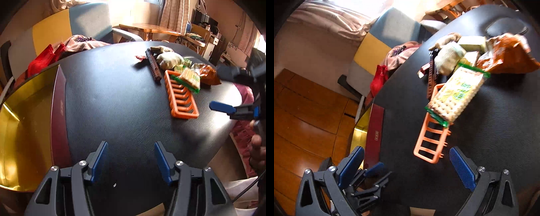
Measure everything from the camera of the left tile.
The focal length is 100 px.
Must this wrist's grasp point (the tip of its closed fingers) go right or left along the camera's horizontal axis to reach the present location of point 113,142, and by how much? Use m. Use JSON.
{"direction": "left", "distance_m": 0.027}

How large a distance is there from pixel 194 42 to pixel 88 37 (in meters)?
1.444

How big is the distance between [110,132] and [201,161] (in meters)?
0.170

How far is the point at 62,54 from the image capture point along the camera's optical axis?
0.423 meters

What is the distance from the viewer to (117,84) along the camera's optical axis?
0.749 ft

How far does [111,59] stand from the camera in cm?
30.0

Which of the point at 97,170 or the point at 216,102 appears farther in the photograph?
the point at 216,102

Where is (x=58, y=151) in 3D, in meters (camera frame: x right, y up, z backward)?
(-0.090, -0.045, -0.098)

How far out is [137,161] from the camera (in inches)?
5.43

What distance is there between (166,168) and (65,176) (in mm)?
86

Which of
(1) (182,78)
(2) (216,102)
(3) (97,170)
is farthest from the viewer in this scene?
(1) (182,78)

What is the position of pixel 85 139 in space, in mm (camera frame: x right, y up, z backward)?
(-74, -39, -152)

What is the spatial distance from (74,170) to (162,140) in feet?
0.440

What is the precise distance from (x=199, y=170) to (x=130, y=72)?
259mm

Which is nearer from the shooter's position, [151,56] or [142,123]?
[142,123]

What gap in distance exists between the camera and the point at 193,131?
0.551ft

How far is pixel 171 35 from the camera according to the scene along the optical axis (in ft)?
2.731

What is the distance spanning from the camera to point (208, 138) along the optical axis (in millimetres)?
158

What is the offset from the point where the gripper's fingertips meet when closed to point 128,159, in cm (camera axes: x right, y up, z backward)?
(-0.3, -2.8, -0.9)

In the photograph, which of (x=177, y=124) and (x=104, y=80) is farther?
(x=104, y=80)

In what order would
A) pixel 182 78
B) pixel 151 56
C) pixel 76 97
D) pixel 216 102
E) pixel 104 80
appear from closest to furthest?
pixel 216 102 < pixel 182 78 < pixel 76 97 < pixel 104 80 < pixel 151 56

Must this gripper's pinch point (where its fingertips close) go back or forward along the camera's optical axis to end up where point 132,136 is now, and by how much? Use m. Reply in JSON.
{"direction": "forward", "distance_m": 0.030}

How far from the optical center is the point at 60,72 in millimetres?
188

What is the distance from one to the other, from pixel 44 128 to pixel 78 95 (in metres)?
0.107

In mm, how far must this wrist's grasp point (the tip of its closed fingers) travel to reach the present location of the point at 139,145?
28

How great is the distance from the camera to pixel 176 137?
16.1 centimetres

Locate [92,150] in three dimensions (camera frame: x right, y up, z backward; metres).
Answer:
(-0.059, -0.052, -0.143)
